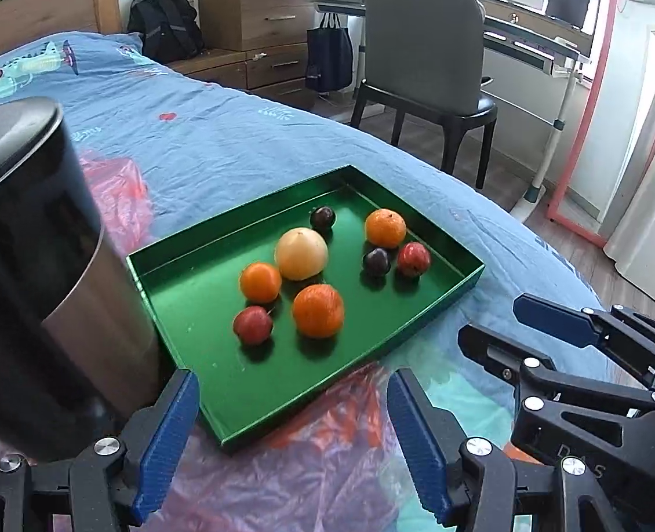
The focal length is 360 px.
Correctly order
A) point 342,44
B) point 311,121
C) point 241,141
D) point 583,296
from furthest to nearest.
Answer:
point 342,44
point 311,121
point 241,141
point 583,296

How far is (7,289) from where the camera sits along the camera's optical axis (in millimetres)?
100

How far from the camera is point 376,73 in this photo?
3.567ft

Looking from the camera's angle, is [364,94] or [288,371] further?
[364,94]

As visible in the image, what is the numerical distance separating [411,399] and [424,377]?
0.658 ft

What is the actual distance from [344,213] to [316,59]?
1415mm

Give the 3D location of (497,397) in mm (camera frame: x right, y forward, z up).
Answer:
(152, 273, -112)

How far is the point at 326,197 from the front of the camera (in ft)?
1.49

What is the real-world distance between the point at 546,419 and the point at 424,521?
16.8 centimetres

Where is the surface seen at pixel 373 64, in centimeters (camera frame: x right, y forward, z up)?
(17.0, 107.2, 68.9)

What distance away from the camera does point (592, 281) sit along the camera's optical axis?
1.14 m

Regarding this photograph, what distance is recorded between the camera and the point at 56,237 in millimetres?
126

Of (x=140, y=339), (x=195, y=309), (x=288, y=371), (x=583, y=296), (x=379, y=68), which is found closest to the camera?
(x=140, y=339)

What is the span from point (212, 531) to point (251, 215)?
322 millimetres

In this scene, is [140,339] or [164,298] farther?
[164,298]

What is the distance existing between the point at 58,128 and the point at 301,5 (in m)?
1.89

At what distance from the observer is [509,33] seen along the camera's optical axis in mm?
797

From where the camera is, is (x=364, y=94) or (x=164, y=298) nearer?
(x=164, y=298)

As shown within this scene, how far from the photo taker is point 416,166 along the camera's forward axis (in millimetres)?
533

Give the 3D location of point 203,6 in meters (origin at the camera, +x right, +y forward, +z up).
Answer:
(-0.595, 1.409, 1.368)

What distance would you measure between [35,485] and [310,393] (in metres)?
0.21

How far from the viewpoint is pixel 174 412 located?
9.0cm

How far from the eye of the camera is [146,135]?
58.1 centimetres
